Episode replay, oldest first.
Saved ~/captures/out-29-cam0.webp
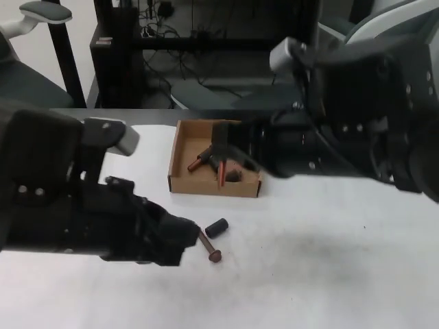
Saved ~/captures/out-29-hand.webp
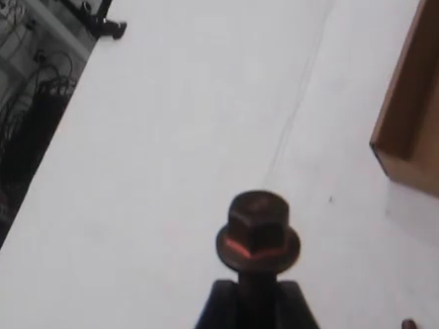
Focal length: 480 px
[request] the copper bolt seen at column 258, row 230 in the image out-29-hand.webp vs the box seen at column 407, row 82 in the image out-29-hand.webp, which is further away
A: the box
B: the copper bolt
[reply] A
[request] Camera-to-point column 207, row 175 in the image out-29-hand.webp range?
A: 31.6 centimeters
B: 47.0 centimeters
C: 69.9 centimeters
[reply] B
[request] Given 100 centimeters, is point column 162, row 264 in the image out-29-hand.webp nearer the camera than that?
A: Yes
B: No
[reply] A
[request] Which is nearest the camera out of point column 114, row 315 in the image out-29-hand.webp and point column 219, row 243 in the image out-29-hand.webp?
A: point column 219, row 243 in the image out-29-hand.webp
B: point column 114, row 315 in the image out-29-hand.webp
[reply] A
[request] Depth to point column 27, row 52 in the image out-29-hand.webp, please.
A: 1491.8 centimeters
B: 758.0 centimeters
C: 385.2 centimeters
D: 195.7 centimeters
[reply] D
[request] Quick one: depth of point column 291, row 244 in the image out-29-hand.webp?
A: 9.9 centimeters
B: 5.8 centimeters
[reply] A
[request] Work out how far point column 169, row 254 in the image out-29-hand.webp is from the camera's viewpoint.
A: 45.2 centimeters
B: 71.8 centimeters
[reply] A
